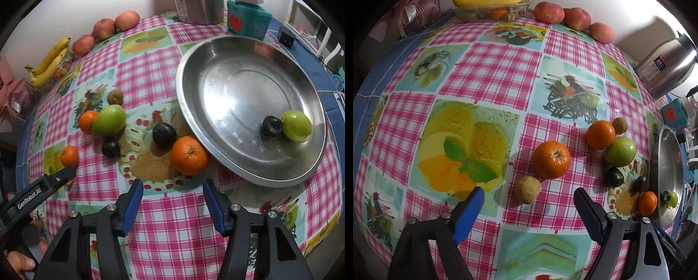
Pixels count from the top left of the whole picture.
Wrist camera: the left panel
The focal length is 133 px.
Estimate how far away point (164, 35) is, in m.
0.21
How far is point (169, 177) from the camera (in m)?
0.15
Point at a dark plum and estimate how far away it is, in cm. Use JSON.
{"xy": [270, 126], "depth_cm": 11.8}
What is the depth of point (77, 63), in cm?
27.2
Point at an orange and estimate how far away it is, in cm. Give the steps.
Pixel: (189, 155)
Opposite edges: (175, 141), (200, 171)
Size in the image = √((200 − 175)² + (171 − 141)²) = 39 px
Physical size ≈ 3.7 cm
Depth = focal length × physical size ÷ size in the image = 133 × 3.7 ÷ 39 = 12.6 cm
